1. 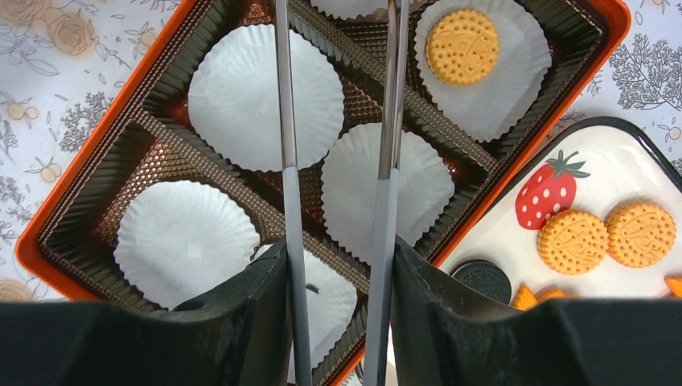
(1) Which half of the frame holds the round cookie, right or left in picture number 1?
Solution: Right.
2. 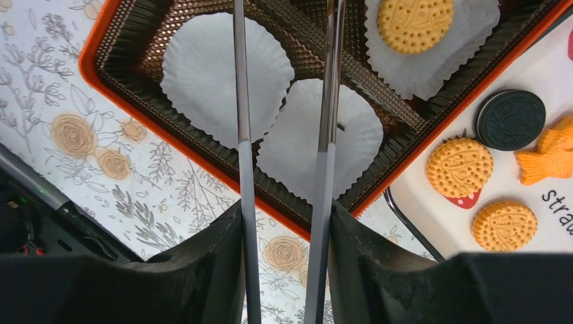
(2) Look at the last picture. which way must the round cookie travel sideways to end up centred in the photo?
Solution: Left.
